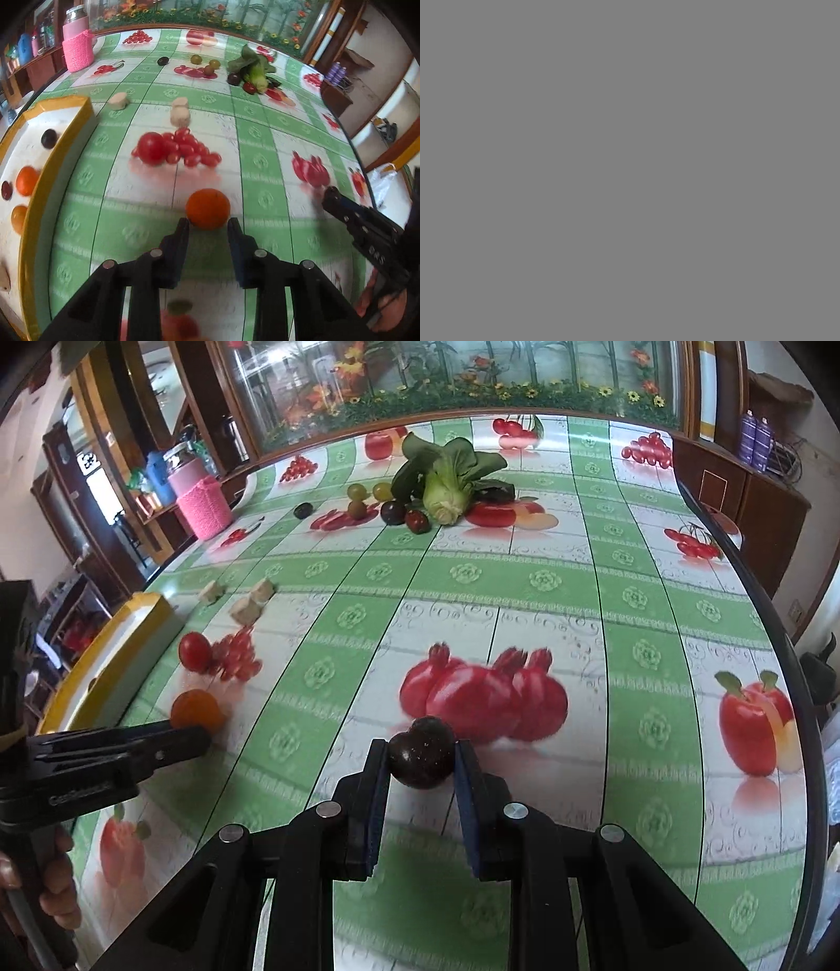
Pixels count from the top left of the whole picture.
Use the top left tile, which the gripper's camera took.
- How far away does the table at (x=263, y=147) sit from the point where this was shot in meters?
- 0.20 metres
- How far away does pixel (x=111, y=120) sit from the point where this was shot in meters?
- 0.17 metres
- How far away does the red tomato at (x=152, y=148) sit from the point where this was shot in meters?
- 0.14 metres
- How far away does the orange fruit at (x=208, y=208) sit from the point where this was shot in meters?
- 0.11 metres
